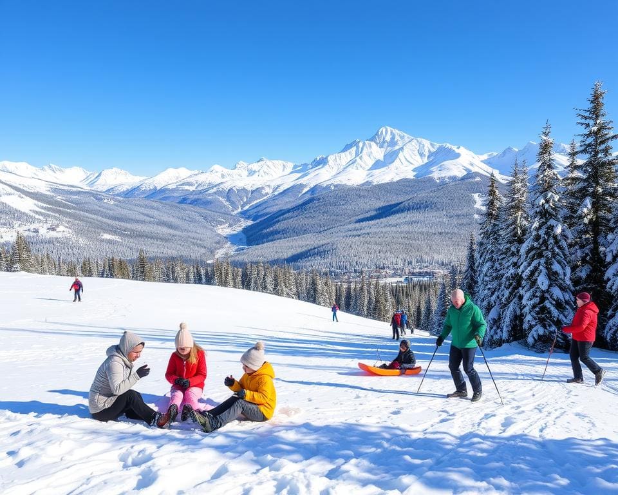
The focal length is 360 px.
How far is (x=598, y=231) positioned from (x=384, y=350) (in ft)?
37.4

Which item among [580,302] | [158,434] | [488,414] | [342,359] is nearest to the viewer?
[158,434]

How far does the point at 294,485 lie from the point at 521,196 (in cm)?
2340

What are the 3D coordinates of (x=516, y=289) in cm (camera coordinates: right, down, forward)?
(1139, 231, 1981)

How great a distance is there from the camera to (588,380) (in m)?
9.16

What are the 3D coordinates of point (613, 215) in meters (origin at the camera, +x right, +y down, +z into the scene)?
(13.47, -1.41, 15.97)

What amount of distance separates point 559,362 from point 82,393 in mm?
13911

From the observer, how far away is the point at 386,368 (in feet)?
33.4

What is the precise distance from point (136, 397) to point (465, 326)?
5.91m

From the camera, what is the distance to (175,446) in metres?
4.54

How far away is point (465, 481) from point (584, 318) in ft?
21.2

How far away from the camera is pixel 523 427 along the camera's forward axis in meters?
5.69

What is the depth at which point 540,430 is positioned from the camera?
5.53m

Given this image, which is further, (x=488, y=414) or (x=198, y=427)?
(x=488, y=414)

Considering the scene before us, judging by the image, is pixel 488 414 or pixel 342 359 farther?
pixel 342 359

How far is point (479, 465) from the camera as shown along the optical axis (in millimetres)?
4355

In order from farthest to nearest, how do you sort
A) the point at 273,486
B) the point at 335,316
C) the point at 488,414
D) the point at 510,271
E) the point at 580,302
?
the point at 335,316, the point at 510,271, the point at 580,302, the point at 488,414, the point at 273,486

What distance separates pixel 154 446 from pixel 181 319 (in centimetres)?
1913

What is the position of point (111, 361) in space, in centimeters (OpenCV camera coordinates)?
(-289, 167, 529)

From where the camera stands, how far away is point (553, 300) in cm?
1720

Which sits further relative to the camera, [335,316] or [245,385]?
[335,316]

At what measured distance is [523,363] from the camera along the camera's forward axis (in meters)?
12.4

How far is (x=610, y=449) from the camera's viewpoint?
4879mm
